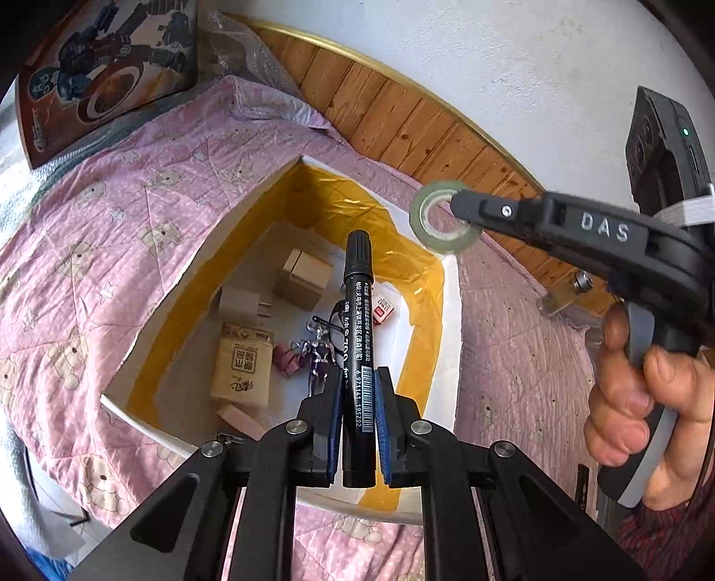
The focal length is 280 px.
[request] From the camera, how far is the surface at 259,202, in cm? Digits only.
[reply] 25.1
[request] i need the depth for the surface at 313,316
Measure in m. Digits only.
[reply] 0.321
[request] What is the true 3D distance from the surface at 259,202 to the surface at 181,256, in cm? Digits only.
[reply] 12.3
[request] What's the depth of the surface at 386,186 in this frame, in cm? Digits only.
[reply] 57.5
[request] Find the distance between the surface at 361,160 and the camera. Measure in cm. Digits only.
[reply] 59.4
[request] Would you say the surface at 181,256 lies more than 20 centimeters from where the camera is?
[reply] yep
